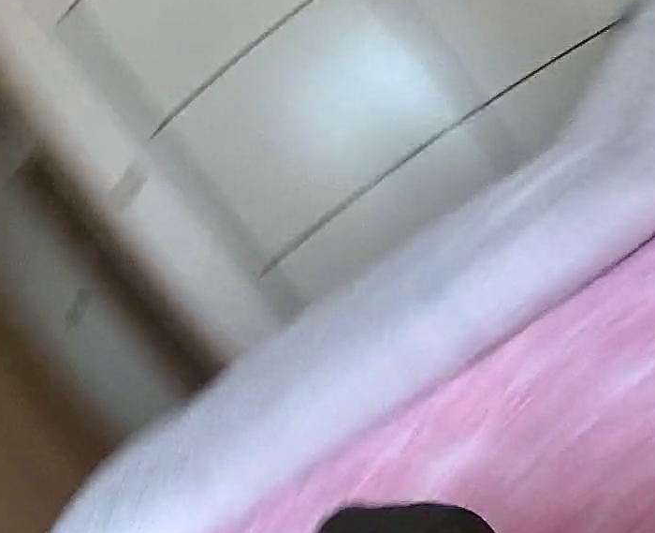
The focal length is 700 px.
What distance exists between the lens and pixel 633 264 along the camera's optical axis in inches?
28.32

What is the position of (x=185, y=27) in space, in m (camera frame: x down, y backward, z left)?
(-0.841, -2.316, 0.518)

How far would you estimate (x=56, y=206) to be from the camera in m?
3.504

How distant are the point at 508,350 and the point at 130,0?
6.926 feet

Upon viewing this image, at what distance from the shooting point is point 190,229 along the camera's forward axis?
2.440m

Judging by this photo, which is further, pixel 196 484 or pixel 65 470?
pixel 65 470

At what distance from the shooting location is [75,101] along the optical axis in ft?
7.925

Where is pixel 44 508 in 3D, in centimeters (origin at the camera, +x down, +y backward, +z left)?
(82.6, -238.0, 110.8)

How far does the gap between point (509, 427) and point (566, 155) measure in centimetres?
51.3

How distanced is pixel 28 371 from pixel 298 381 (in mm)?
2323

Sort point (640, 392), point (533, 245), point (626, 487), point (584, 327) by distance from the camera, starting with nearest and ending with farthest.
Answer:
point (626, 487), point (640, 392), point (584, 327), point (533, 245)

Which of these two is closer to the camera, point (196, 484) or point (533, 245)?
point (533, 245)

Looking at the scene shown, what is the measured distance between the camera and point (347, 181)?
7.622 ft

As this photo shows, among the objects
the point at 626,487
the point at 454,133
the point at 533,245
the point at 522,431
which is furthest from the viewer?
the point at 454,133

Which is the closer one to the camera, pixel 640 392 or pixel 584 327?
pixel 640 392

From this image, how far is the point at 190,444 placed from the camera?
3.387 feet

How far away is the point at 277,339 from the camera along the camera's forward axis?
1.293 meters

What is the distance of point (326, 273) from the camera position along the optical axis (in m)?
2.386

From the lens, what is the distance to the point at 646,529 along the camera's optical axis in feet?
1.097

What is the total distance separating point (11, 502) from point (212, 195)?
4.280 ft

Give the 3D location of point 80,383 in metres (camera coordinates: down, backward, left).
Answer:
(0.597, -3.841, 1.445)

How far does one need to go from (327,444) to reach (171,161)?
175.2 cm

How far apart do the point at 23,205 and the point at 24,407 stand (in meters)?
1.215
